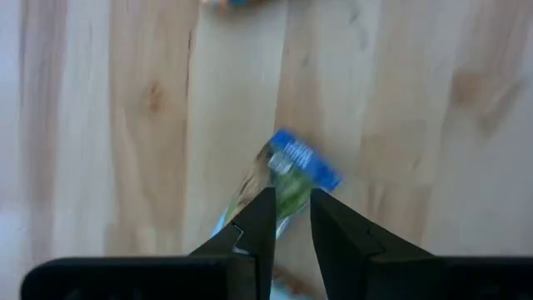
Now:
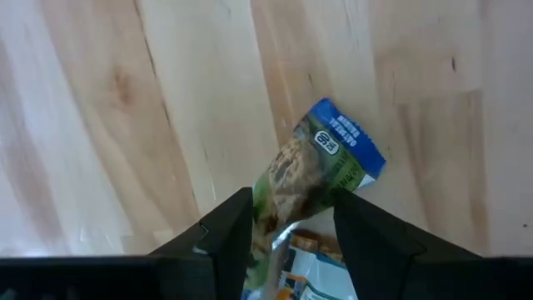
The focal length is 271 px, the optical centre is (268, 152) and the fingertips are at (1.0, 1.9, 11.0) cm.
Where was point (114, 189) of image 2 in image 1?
[115, 180]
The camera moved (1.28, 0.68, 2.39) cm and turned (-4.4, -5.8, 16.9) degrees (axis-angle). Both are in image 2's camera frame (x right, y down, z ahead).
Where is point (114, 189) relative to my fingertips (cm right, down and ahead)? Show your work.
Same point in image 1: (115, 180)
Lens distortion: small
Corrected for the turn = (115, 180) rotated by (4.4, 5.8, -16.9) degrees = (161, 195)
Parallax in x = 161 - 114 = 47 px
Pixels from centre = 161 - 268 = -107 px
Depth = (focal length × move right - pixels from centre × move ahead) / parallax = (271 × 1.28 - (-107) × 2.39) / 47 = (346.88 - (-255.73)) / 47 = 602.61 / 47 = 12.8 cm
Right of the camera = (x - centre x) × depth / focal length = (114 - 268) × 12.8 / 271 = -7.3 cm
Down from the camera = (y - centre y) × depth / focal length = (189 - 152) × 12.8 / 271 = 1.7 cm
From the fingertips = (right, down, depth) - fingertips = (-7.3, 1.7, 12.8) - (1.0, 1.9, 11.0) = (-8.3, -0.2, 1.8) cm
Between the fingers? no
